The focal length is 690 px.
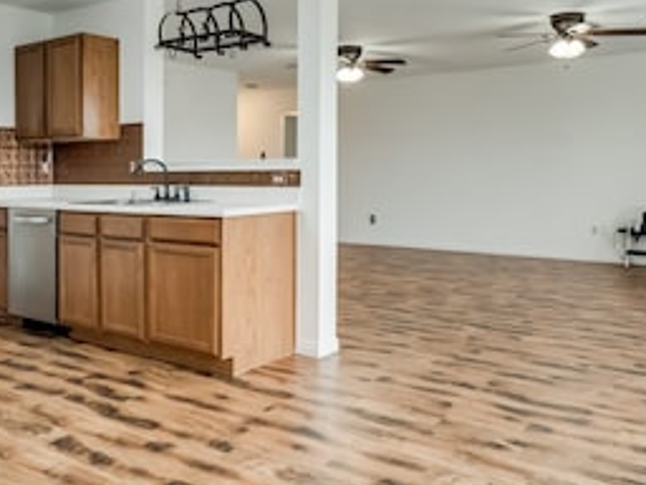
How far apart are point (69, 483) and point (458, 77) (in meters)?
7.71

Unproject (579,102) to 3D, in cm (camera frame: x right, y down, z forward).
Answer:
(314, -172, 813)

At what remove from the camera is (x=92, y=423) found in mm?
3163

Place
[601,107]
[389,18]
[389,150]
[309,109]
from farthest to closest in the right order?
[389,150] > [601,107] > [389,18] > [309,109]

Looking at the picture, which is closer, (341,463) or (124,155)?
(341,463)

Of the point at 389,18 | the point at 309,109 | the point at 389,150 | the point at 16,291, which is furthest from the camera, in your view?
the point at 389,150

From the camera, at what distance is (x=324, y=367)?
399 centimetres

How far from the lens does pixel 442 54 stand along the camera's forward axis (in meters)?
7.79

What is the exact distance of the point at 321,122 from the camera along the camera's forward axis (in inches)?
160

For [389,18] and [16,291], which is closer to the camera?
[16,291]

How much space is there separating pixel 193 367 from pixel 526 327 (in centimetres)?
235

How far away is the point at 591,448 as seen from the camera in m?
2.81

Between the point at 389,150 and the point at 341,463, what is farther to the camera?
the point at 389,150

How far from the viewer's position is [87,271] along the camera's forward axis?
4.48m

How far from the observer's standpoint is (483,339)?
456cm

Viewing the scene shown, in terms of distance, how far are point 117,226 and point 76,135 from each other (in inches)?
46.5

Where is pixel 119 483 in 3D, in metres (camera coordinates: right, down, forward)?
(-0.71, 0.83, 2.56)

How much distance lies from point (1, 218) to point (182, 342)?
2076 millimetres

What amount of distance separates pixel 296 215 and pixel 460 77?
5.66m

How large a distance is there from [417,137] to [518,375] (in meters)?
6.15

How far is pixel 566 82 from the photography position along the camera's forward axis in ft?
26.9

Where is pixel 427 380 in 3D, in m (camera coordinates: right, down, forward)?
(0.56, 0.71, 3.72)

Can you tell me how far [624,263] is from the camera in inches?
309
